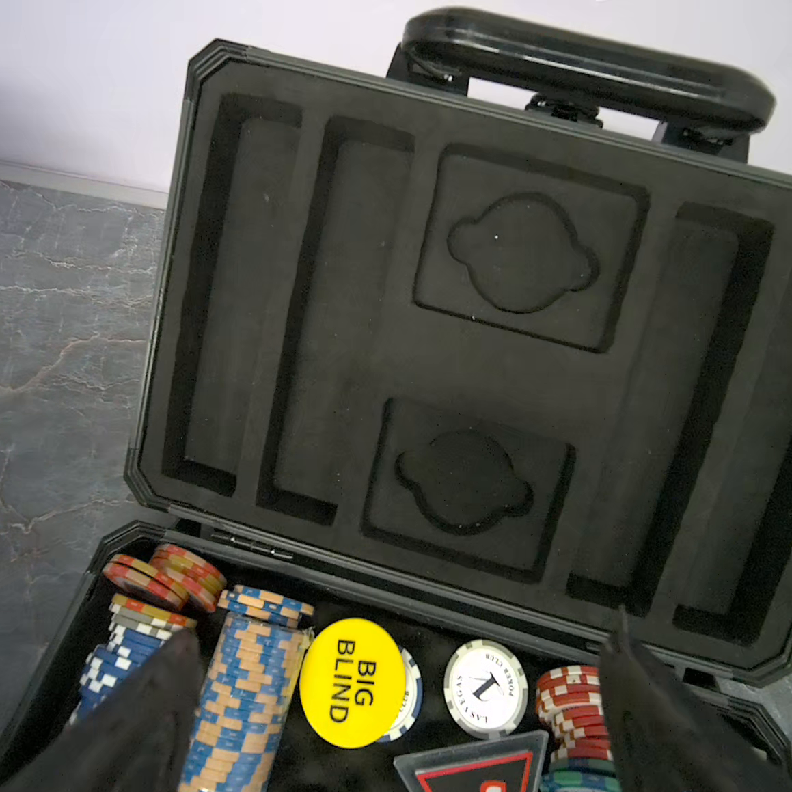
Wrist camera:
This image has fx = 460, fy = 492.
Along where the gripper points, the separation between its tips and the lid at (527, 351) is 12 cm.
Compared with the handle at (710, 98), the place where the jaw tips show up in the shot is lower.
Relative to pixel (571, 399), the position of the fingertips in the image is lower.
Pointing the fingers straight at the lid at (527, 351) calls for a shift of 5 cm to the right and 2 cm up.
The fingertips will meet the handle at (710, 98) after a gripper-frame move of 11 cm to the right, 10 cm up and 12 cm forward.
